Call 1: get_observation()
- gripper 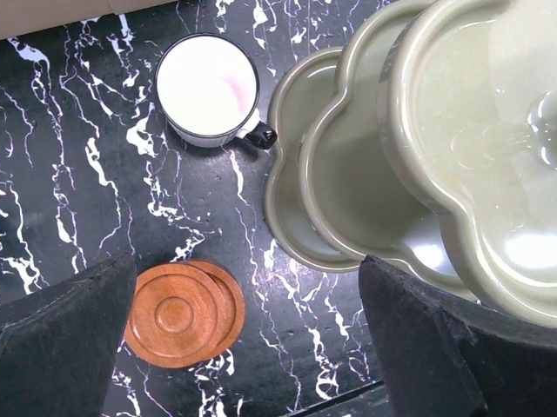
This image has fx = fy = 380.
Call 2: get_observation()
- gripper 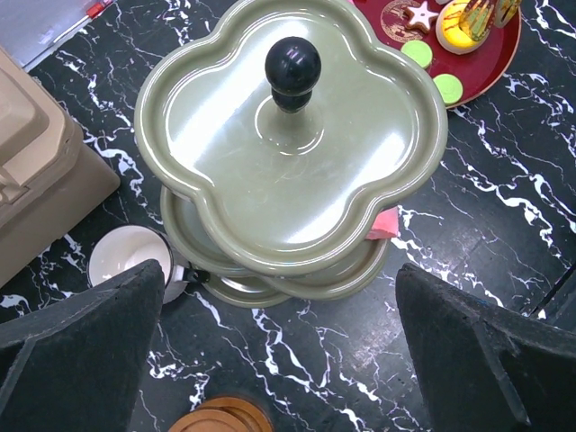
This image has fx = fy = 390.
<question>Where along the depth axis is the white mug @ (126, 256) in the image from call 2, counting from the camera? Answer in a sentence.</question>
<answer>The camera is 15.5 in from the white mug @ (126, 256) in the image from call 2.</answer>
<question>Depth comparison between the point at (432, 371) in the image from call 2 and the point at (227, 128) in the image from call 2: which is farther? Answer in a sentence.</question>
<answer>My answer is the point at (227, 128) in the image from call 2.</answer>
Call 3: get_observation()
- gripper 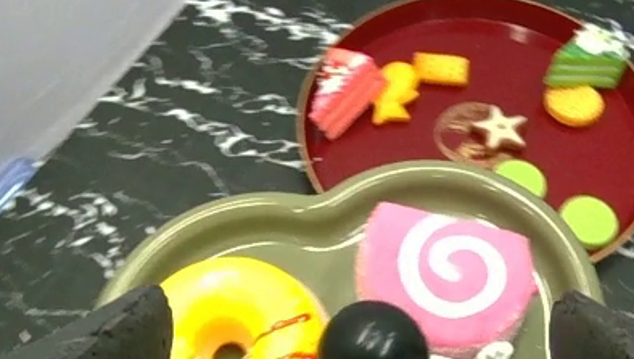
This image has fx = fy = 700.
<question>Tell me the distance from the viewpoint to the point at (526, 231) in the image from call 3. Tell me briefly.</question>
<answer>Roughly 10.1 in from the viewpoint.</answer>
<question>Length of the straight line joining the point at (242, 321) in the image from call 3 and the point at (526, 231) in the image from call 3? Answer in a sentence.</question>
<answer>I get 4.4 in.</answer>
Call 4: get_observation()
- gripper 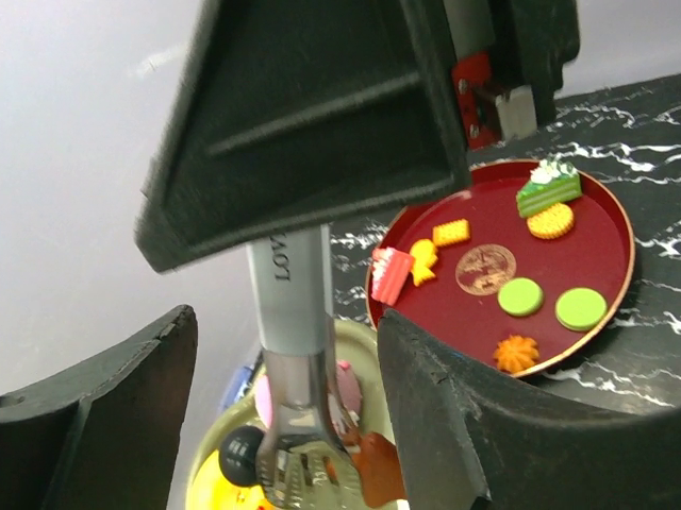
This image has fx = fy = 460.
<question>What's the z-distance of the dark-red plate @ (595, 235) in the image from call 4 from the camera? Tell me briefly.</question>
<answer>Approximately 20.7 in.</answer>
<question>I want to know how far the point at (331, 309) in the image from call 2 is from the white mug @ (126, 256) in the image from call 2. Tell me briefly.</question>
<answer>approx 9.7 in</answer>
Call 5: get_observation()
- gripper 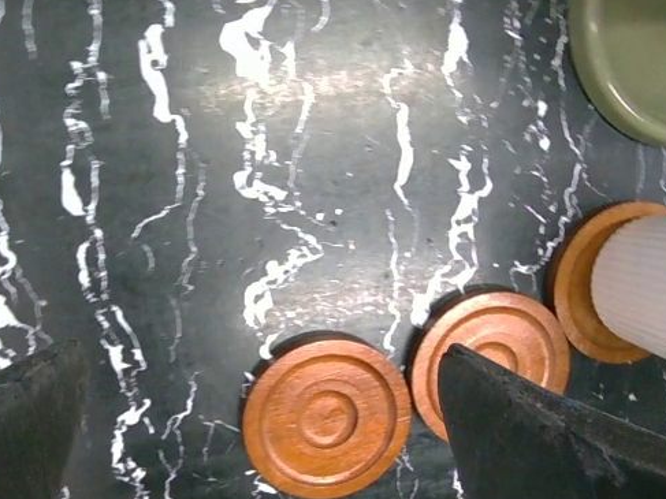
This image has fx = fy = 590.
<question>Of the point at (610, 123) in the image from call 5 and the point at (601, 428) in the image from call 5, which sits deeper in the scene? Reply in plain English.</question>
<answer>The point at (610, 123) in the image from call 5, I'd say.</answer>
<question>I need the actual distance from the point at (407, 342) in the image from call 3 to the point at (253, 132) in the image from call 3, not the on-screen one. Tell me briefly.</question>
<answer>Close to 17.0 in.</answer>
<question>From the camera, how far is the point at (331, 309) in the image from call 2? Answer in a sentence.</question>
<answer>That's 18.9 in.</answer>
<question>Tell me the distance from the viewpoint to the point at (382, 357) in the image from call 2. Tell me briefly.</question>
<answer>About 18.5 in.</answer>
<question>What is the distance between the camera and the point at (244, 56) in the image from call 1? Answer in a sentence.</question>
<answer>I'd estimate 12.5 in.</answer>
